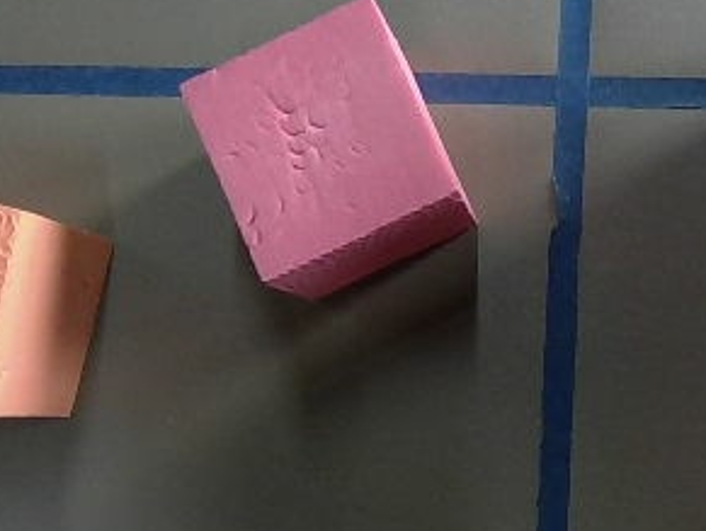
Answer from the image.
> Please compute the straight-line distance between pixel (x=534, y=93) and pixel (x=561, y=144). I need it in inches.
0.7 inches.
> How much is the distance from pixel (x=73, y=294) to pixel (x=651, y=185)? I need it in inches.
7.4 inches.
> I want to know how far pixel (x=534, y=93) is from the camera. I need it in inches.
14.3 inches.
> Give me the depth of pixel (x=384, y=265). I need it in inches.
14.1 inches.
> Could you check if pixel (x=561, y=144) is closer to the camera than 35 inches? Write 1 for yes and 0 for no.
1
